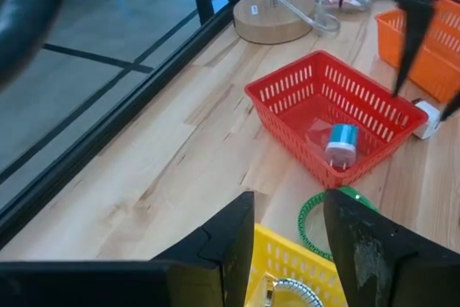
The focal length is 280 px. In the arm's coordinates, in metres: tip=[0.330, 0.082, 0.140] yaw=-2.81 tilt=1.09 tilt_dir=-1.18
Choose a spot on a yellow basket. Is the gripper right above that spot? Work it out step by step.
Yellow basket: pixel (286, 273)
Where the gripper would land: (300, 296)
Gap right in the image: about -0.009 m
Gap up in the image: about 0.016 m
Image right, in the arm's axes = (cos(yaw), sin(yaw)) = (cos(-2.81), sin(-2.81)) = (-0.946, -0.326)
Image up, in the arm's axes = (-sin(yaw), cos(yaw)) = (0.326, -0.946)
Move = gap right * image right + gap up * image up = -0.009 * (-0.946, -0.326) + 0.016 * (0.326, -0.946) = (0.014, -0.012) m
New position = tip + move = (0.330, 0.082) + (0.014, -0.012) = (0.344, 0.070) m
Distance to move = sqrt(0.014^2 + (-0.012)^2) = 0.018 m
Lined up (within 0.02 m)? 0.018 < 0.02, so yes
